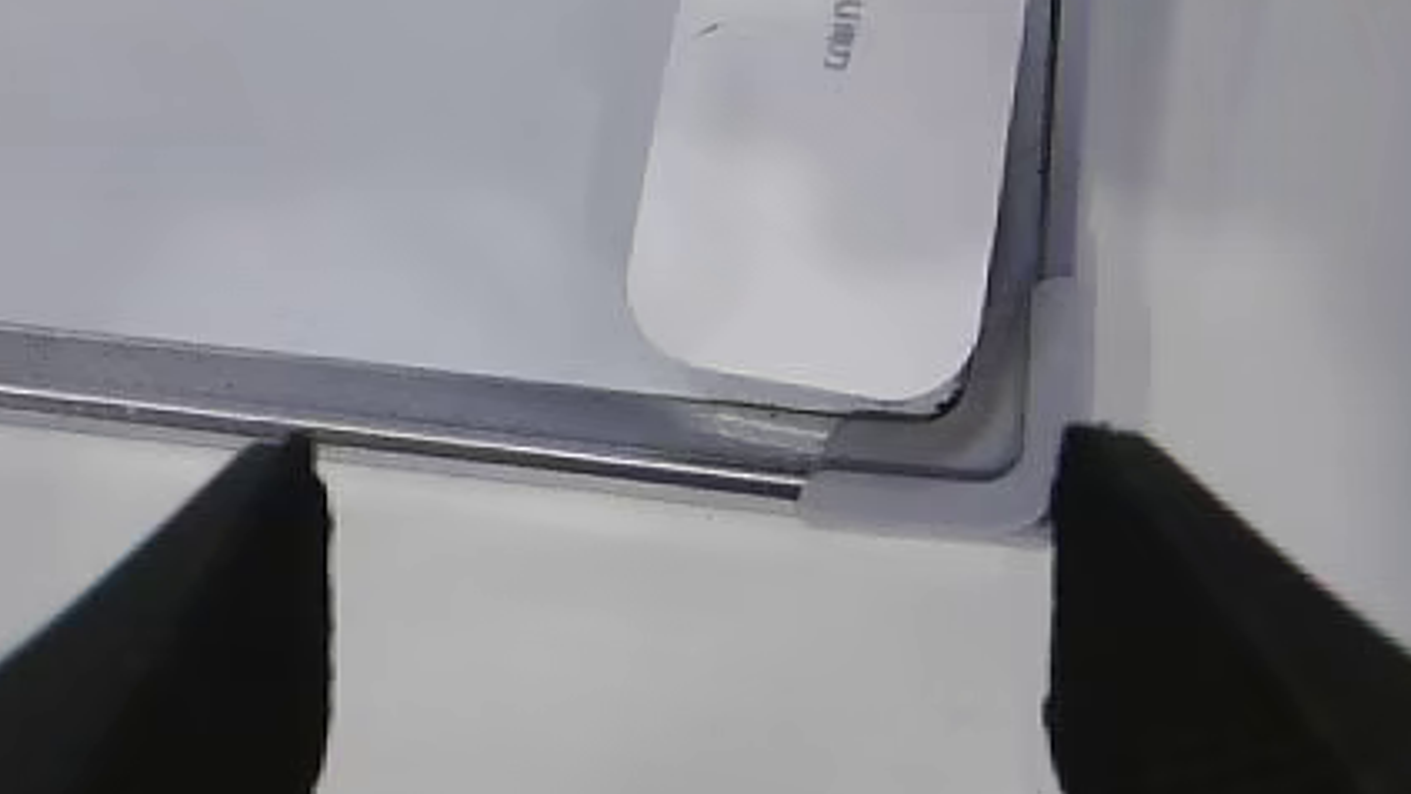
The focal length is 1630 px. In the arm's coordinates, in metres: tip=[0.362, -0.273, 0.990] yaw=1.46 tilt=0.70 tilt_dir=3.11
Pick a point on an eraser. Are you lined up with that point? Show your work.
Eraser: pixel (838, 58)
Where the gripper would land if lowered straight down: (728, 601)
Offset right in the picture ≈ 0.022 m
Offset up in the picture ≈ 0.093 m
Picture right, in the arm's axes = (cos(yaw), sin(yaw)) = (cos(1.46), sin(1.46)) = (0.111, 0.994)
Picture up, in the arm's axes = (-sin(yaw), cos(yaw)) = (-0.994, 0.111)
Move = offset right * picture right + offset up * picture up = 0.022 * (0.111, 0.994) + 0.093 * (-0.994, 0.111) = (-0.090, 0.032) m
New position = tip + move = (0.362, -0.273) + (-0.090, 0.032) = (0.272, -0.241) m
Distance to move = sqrt((-0.090)^2 + 0.032^2) = 0.096 m
Lined up (within 0.02 m)? 0.096 >= 0.02, so no
